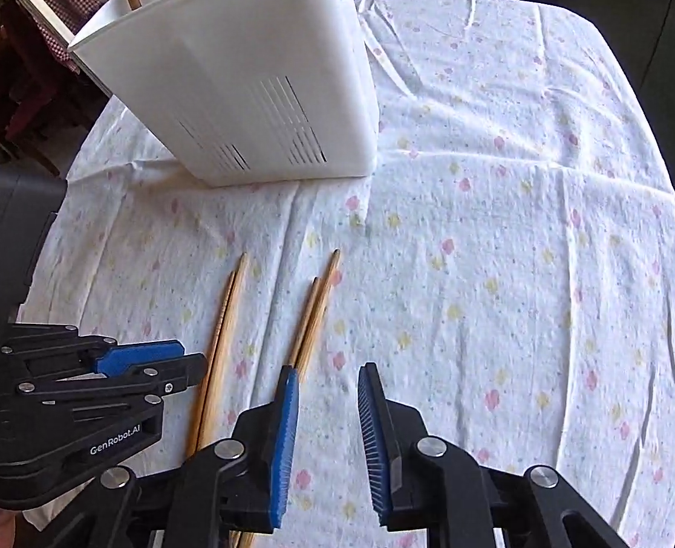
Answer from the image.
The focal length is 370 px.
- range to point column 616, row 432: 15.1cm
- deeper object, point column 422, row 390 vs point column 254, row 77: Point column 422, row 390
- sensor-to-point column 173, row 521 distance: 5.3cm
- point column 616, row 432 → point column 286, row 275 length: 22.1cm
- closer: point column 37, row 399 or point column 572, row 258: Point column 37, row 399
